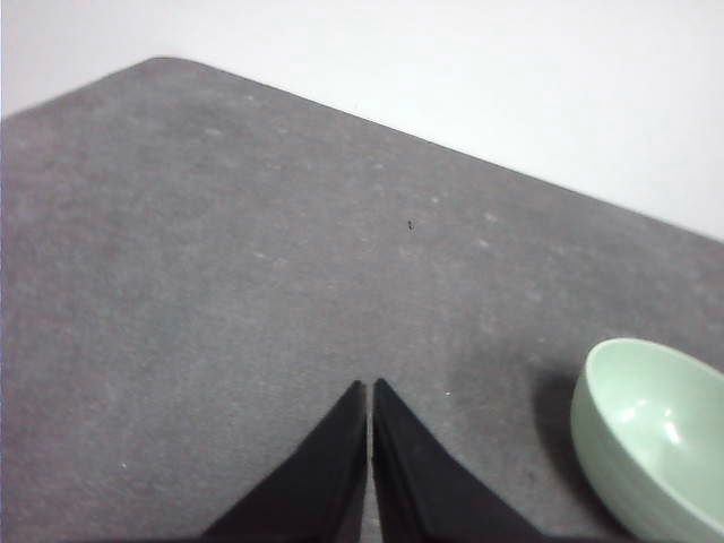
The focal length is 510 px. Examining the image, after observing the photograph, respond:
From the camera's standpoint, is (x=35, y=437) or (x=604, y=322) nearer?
(x=35, y=437)

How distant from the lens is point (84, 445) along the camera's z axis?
0.213 m

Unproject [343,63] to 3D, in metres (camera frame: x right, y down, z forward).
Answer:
(-0.035, -0.268, 0.662)

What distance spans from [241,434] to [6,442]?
3.64 inches

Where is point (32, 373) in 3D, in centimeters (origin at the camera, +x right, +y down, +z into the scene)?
(-15.2, 4.6, 23.2)

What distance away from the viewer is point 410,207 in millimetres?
512

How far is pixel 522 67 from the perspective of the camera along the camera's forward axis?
0.651 metres

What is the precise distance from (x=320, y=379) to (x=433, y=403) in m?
0.068

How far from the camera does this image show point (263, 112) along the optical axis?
598 mm

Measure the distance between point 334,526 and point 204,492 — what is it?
15.9cm

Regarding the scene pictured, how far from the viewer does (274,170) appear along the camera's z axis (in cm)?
48.1

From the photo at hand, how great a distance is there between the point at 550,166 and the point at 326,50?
1.122 feet

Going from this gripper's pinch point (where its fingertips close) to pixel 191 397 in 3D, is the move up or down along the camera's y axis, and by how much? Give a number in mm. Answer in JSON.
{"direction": "down", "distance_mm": 31}

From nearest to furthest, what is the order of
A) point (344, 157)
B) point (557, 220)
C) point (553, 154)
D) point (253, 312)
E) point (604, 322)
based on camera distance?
point (253, 312) → point (604, 322) → point (344, 157) → point (557, 220) → point (553, 154)

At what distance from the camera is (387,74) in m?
0.665

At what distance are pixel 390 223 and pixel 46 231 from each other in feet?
0.874

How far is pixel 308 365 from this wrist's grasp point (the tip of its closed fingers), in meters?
0.172

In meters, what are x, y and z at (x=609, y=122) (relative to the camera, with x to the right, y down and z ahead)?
(0.315, -0.197, 0.682)

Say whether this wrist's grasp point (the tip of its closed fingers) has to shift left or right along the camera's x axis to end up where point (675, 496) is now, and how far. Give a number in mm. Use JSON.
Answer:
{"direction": "right", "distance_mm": 129}

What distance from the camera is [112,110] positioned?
474mm

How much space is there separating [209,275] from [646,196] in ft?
2.137

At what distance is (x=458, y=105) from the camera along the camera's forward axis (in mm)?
682

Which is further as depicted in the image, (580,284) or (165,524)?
(580,284)

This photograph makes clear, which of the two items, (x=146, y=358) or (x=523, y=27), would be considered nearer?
(x=146, y=358)

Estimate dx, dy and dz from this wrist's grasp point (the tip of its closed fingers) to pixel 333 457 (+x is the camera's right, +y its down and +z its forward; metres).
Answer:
(-0.007, 0.001, -0.037)

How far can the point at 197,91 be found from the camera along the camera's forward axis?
23.13 inches

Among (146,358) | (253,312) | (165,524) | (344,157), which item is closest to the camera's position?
(165,524)
